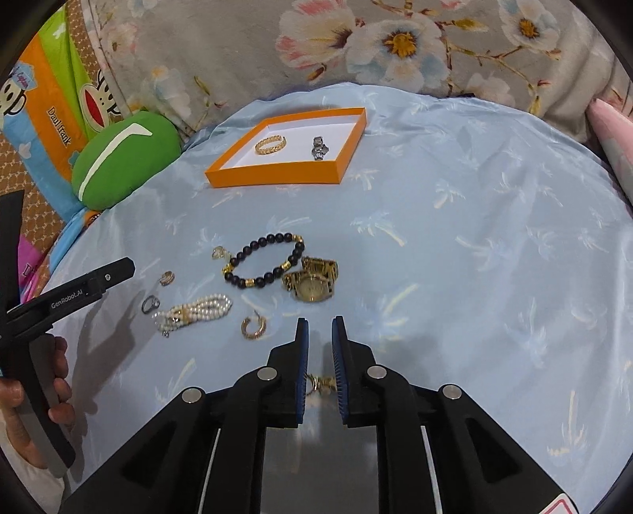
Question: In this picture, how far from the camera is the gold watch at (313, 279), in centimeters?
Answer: Approx. 16.2 cm.

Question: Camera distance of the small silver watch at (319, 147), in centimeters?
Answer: Approx. 33.2 cm.

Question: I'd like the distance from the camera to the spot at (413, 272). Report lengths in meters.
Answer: Approx. 0.169 m.

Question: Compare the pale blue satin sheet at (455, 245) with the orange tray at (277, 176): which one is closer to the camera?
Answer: The pale blue satin sheet.

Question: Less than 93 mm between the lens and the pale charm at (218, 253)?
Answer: No.

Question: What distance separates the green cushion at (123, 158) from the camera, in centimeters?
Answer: Approx. 43.9 cm.

